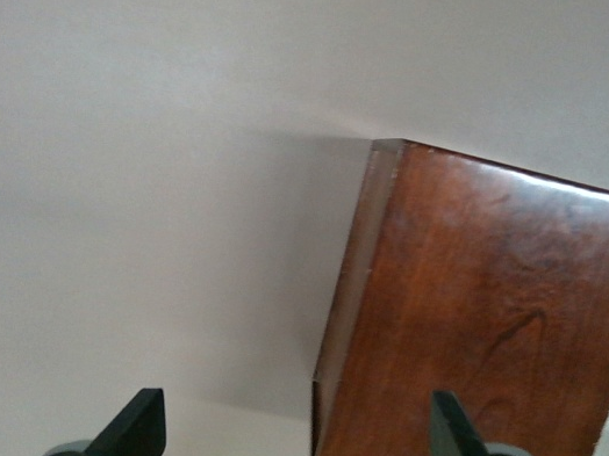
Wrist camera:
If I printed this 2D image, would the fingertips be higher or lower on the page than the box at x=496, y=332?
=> lower
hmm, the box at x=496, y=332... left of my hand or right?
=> right
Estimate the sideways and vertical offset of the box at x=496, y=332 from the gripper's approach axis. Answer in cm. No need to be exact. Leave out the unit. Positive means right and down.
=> [16, 4]
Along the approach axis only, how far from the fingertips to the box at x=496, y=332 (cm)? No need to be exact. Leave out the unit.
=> 23
